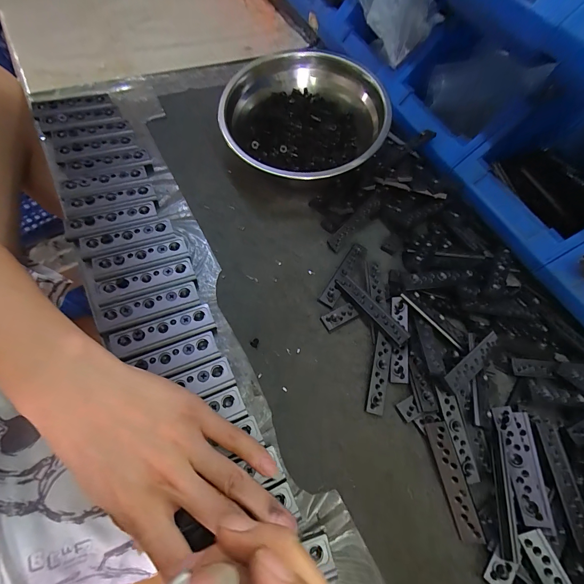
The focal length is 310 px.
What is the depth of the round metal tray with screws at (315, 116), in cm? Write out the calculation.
Edges: (217, 115), (391, 115)
Physical size: about 21.3 cm
Apparent size = 391 - 217 = 174 px
Distance = focal length * physical size / apparent size = 310 * 21.3 / 174 = 37.9 cm
